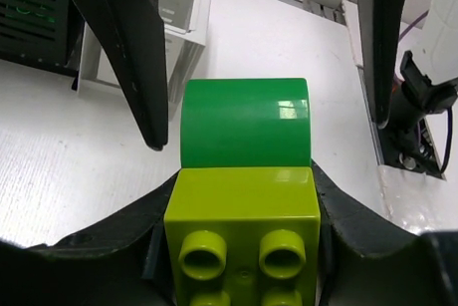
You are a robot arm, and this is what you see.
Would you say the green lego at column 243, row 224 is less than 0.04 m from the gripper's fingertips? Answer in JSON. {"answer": false}
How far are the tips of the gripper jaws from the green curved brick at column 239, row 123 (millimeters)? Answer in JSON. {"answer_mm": 47}
